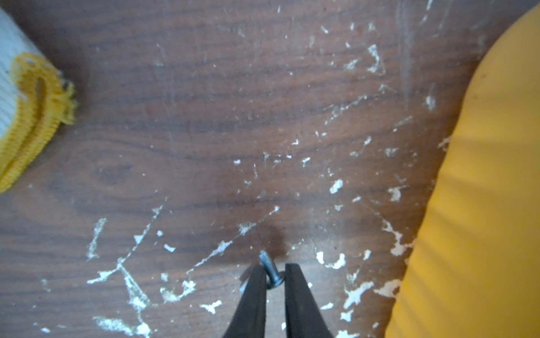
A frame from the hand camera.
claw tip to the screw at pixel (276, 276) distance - 0.003 metres
